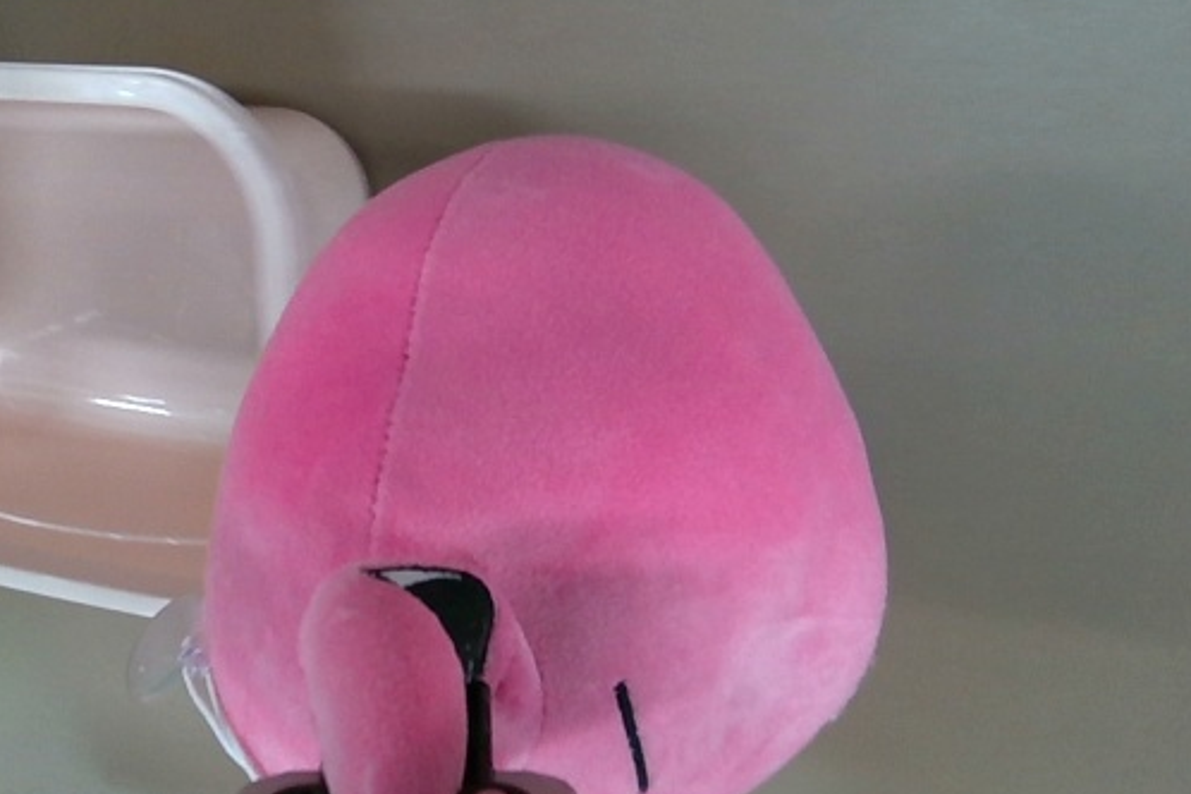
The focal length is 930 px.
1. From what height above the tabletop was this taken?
0.442 meters
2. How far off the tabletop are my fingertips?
0.317 meters
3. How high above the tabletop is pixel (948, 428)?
0.000 meters
